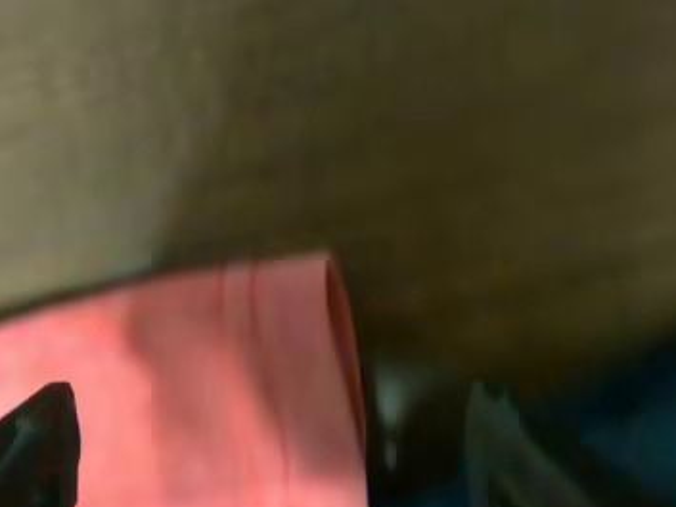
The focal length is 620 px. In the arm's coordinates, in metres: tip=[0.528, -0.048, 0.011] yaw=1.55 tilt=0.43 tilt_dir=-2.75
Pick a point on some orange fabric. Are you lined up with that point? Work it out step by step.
Orange fabric: at (203, 362)
Where the gripper would land: (282, 398)
Offset right in the picture ≈ -0.015 m
Offset up in the picture ≈ 0.005 m
Picture right, in the arm's axes = (cos(yaw), sin(yaw)) = (cos(1.55), sin(1.55)) = (0.021, 1.000)
Picture up, in the arm's axes = (-sin(yaw), cos(yaw)) = (-1.000, 0.021)
Move = offset right × picture right + offset up × picture up = -0.015 × (0.021, 1.000) + 0.005 × (-1.000, 0.021) = (-0.005, -0.015) m
Goal = tip + move = (0.528, -0.048) + (-0.005, -0.015) = (0.523, -0.063) m
Distance to move = √((-0.005)² + (-0.015)²) = 0.016 m
Lined up (within 0.02 m)? 0.016 < 0.02, so yes
